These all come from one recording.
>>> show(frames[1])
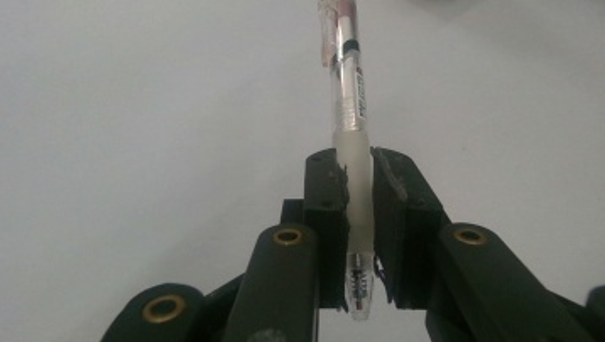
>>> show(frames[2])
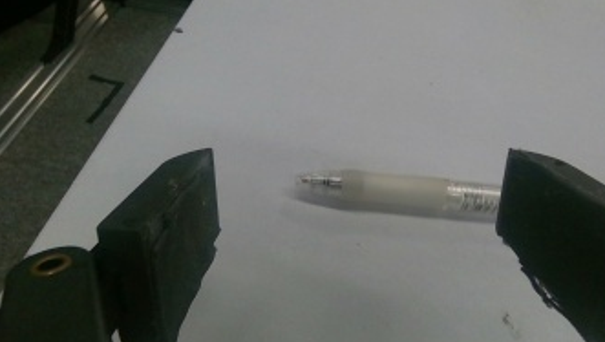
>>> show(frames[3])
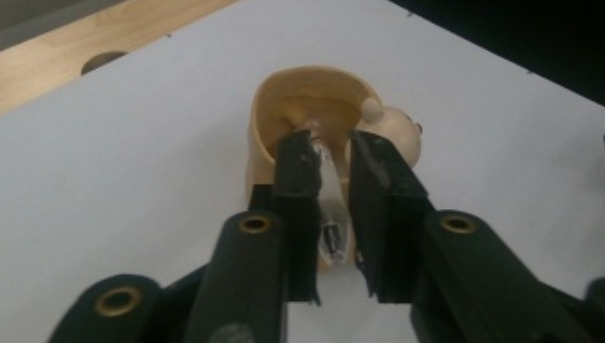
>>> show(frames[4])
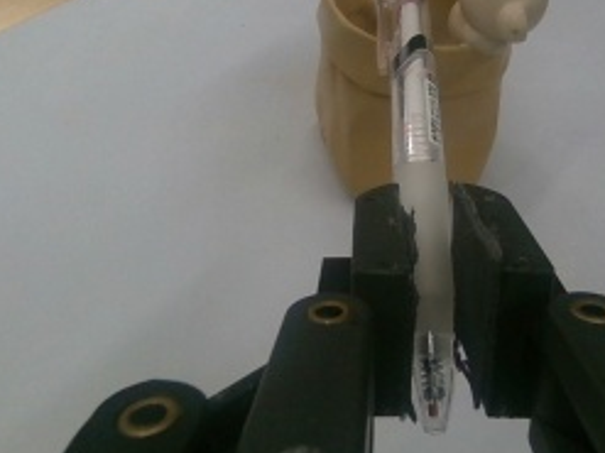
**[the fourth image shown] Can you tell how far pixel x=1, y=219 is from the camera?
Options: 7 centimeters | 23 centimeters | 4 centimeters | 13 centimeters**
23 centimeters

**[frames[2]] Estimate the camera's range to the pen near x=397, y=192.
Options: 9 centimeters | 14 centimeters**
14 centimeters

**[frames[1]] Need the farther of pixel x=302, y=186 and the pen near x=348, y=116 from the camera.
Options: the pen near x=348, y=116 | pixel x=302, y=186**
pixel x=302, y=186

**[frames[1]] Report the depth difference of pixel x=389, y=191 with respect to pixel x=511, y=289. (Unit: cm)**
3 centimeters

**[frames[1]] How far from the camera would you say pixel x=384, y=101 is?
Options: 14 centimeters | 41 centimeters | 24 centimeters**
24 centimeters

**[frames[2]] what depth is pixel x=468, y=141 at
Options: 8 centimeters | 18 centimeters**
18 centimeters

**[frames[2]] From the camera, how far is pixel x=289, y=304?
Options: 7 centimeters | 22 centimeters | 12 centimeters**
12 centimeters

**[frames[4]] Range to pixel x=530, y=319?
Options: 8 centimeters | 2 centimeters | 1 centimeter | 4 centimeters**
8 centimeters

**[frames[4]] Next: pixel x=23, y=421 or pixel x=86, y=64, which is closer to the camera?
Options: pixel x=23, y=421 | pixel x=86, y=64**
pixel x=23, y=421

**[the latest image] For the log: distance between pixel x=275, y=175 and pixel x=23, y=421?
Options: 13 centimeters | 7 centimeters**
13 centimeters

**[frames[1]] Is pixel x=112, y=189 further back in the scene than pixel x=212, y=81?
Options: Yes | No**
No

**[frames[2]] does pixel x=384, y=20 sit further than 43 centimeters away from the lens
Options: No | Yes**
No

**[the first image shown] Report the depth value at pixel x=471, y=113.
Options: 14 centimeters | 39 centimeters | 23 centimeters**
23 centimeters

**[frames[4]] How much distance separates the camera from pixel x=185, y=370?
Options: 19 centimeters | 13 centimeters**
19 centimeters

